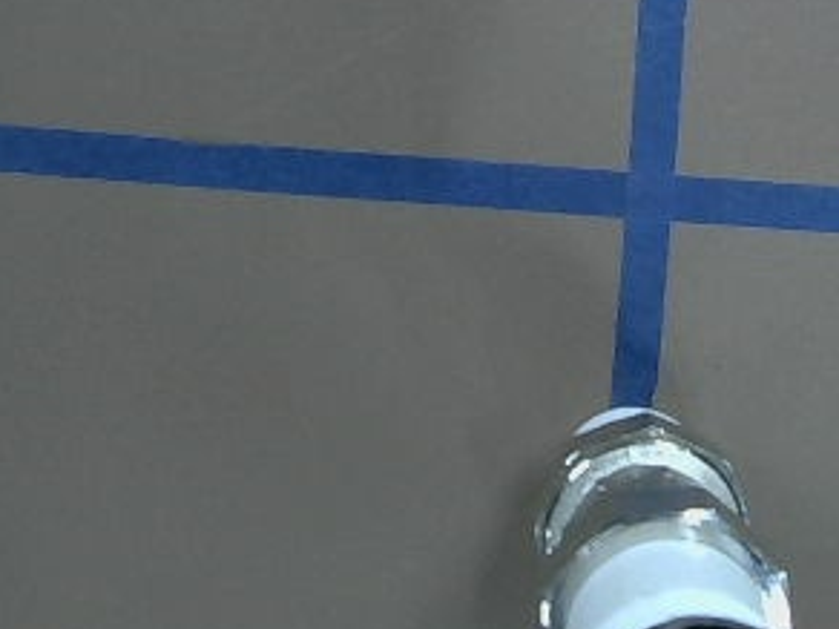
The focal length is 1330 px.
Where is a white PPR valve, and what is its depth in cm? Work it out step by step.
Position in the image: (645, 544)
Endpoints: (541, 604), (780, 570)
Apparent size = √((780 − 541)² + (604 − 570)²) = 241 px
True size ≈ 3.9 cm
Distance = focal length × true size / apparent size = 1330 × 3.9 / 241 = 21.5 cm
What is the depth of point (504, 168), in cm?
28.2
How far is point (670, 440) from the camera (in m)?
0.26
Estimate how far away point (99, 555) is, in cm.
29.0
